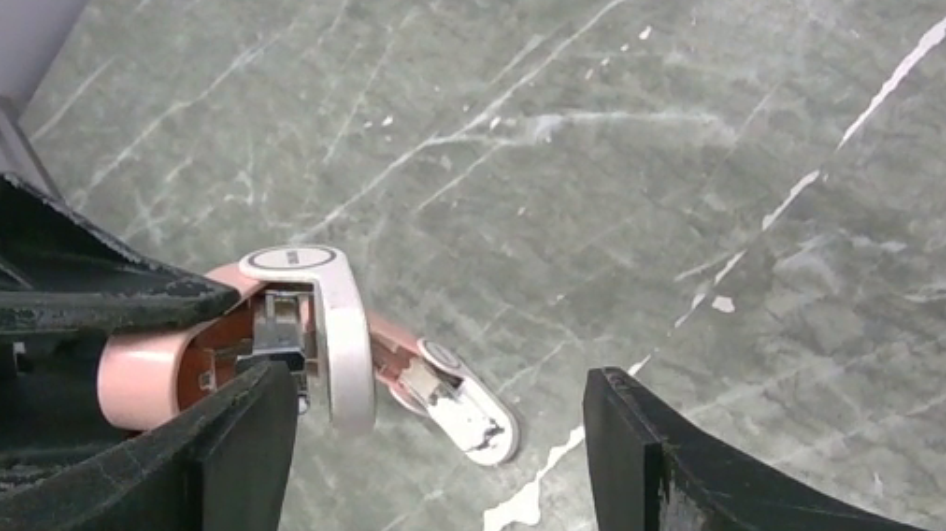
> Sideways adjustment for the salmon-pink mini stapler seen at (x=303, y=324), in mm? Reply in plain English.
Taken left-right from the claw, the salmon-pink mini stapler seen at (x=303, y=324) is located 29mm to the left.
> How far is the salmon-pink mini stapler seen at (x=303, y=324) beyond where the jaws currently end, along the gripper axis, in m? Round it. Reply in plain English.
Depth-wise, along the approach, the salmon-pink mini stapler seen at (x=303, y=324) lies in front of the fingers by 0.02m.
